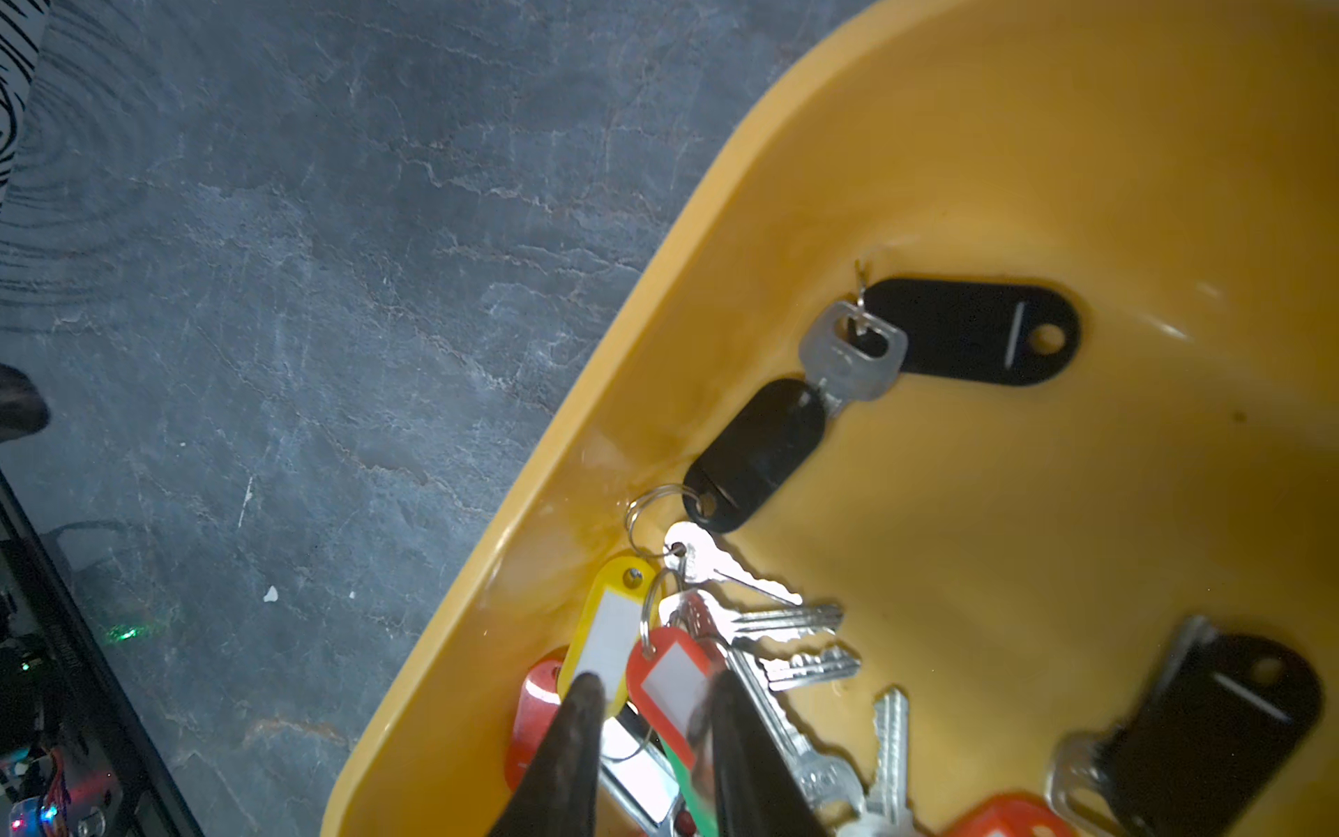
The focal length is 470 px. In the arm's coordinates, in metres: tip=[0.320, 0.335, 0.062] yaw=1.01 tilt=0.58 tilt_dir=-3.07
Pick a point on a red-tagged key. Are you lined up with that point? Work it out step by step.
Red-tagged key: pixel (671, 675)
Spot straight below the gripper: (716, 601)
Offset right in the image: about -0.008 m
Offset up in the image: about -0.015 m
Image right, in the arm's axes = (cos(yaw), sin(yaw)) = (cos(1.01), sin(1.01)) = (0.532, 0.847)
Image up, in the arm's axes = (-sin(yaw), cos(yaw)) = (-0.847, 0.532)
Move = offset right * image right + offset up * image up = -0.008 * (0.532, 0.847) + (-0.015) * (-0.847, 0.532) = (0.008, -0.015) m
Goal = tip + move = (0.320, 0.335) + (0.008, -0.015) = (0.328, 0.320) m
Distance to move = sqrt(0.008^2 + (-0.015)^2) = 0.017 m
Lined up (within 0.02 m)? 0.017 < 0.02, so yes
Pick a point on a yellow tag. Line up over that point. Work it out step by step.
Yellow tag: pixel (611, 614)
Spot straight below the gripper: (716, 601)
Offset right in the image: about -0.031 m
Offset up in the image: about -0.007 m
Image right, in the arm's axes = (cos(yaw), sin(yaw)) = (cos(1.01), sin(1.01)) = (0.532, 0.847)
Image up, in the arm's axes = (-sin(yaw), cos(yaw)) = (-0.847, 0.532)
Move = offset right * image right + offset up * image up = -0.031 * (0.532, 0.847) + (-0.007) * (-0.847, 0.532) = (-0.011, -0.030) m
Goal = tip + move = (0.320, 0.335) + (-0.011, -0.030) = (0.309, 0.305) m
Distance to move = sqrt((-0.011)^2 + (-0.030)^2) = 0.032 m
Lined up before the move (within 0.02 m)? 0.032 >= 0.02, so no
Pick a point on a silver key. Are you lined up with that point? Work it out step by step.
Silver key: pixel (853, 376)
Spot straight below the gripper: (716, 601)
Offset right in the image: about 0.037 m
Offset up in the image: about 0.061 m
Image right, in the arm's axes = (cos(yaw), sin(yaw)) = (cos(1.01), sin(1.01)) = (0.532, 0.847)
Image up, in the arm's axes = (-sin(yaw), cos(yaw)) = (-0.847, 0.532)
Move = offset right * image right + offset up * image up = 0.037 * (0.532, 0.847) + 0.061 * (-0.847, 0.532) = (-0.032, 0.064) m
Goal = tip + move = (0.320, 0.335) + (-0.032, 0.064) = (0.288, 0.399) m
Distance to move = sqrt((-0.032)^2 + 0.064^2) = 0.072 m
Lined up (within 0.02 m)? 0.072 >= 0.02, so no
